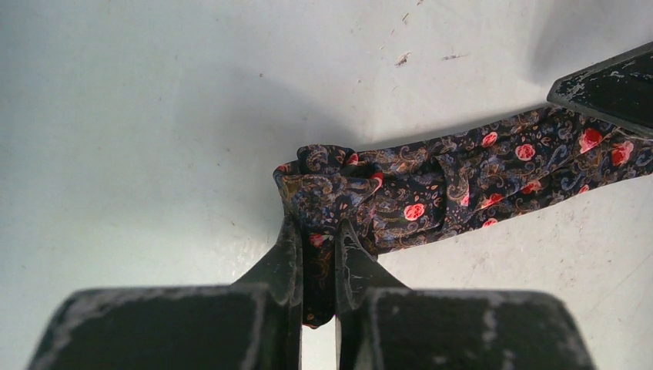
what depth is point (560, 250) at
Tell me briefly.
Point (560, 250) sits about 0.255 meters away.
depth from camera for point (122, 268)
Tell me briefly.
Its depth is about 0.151 meters.
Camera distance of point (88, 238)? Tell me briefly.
I'd say 0.143 meters.
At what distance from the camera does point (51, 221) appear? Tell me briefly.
I'd say 0.137 meters.
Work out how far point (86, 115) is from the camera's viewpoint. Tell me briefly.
About 0.132 meters.
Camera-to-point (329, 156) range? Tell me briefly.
Close to 0.138 meters.
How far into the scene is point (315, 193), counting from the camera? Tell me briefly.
It's 0.117 meters away.
